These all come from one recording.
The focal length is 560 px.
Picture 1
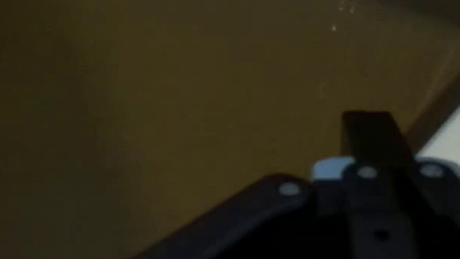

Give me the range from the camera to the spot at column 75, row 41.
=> 593 millimeters
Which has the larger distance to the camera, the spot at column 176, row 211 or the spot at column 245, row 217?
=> the spot at column 176, row 211
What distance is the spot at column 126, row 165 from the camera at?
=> 460 millimeters
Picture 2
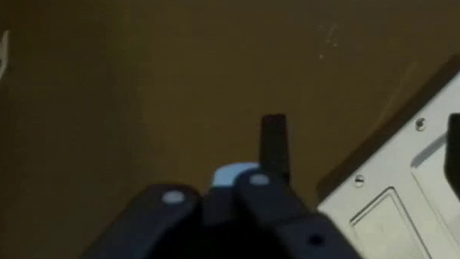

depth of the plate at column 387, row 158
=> 280 millimeters
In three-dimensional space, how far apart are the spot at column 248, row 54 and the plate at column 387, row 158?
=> 161 millimeters
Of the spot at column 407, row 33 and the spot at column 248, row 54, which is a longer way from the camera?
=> the spot at column 248, row 54
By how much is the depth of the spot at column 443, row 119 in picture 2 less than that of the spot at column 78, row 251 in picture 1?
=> 278 millimeters
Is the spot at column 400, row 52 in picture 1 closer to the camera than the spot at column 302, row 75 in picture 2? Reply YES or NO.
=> YES
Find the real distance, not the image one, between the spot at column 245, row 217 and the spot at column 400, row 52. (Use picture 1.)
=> 150 millimeters
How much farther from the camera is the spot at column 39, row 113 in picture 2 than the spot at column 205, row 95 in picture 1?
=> 489 millimeters
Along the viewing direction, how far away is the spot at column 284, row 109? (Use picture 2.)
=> 363 millimeters
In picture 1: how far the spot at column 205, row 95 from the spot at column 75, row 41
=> 276 millimeters
